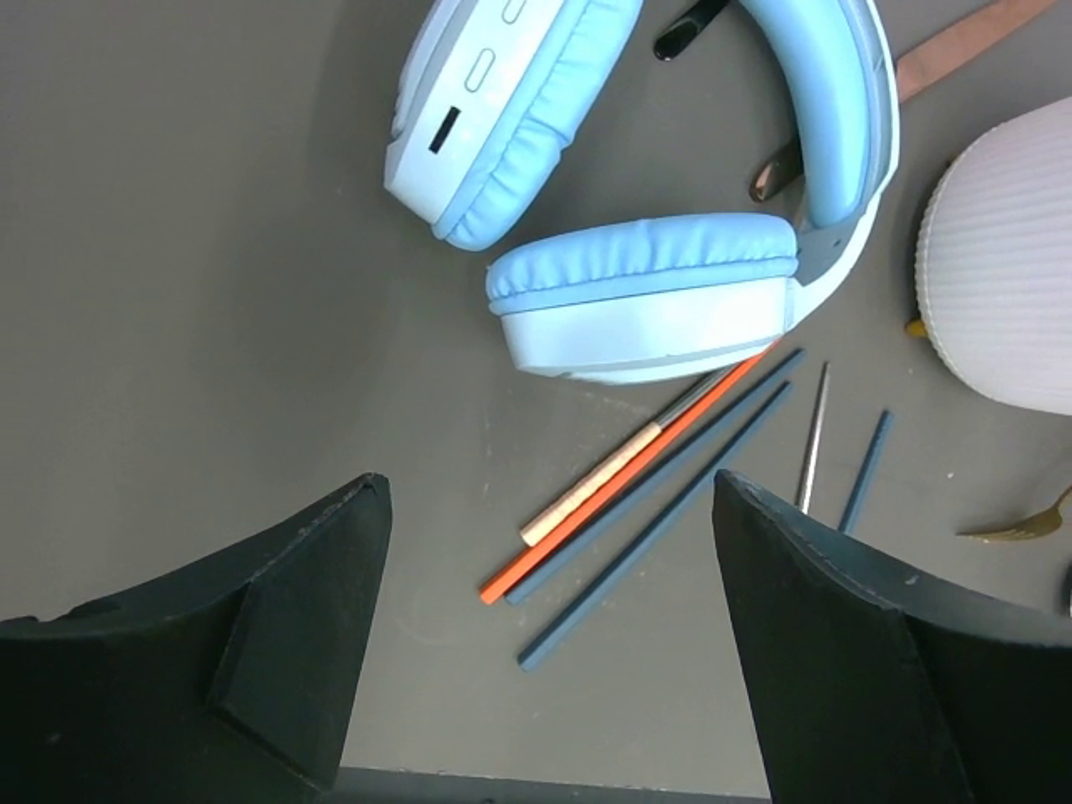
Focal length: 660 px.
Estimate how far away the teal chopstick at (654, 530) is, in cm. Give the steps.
Real span ~ 18.3 cm
Endpoints: (522, 667), (788, 394)
Apparent span = sqrt((788 - 522)**2 + (667 - 394)**2) = 381 px
Distance from the camera = focal length * real span / apparent span = 660 * 18.3 / 381 = 31.7 cm
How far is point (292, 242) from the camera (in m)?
0.258
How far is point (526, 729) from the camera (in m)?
0.306
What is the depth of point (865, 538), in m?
0.349
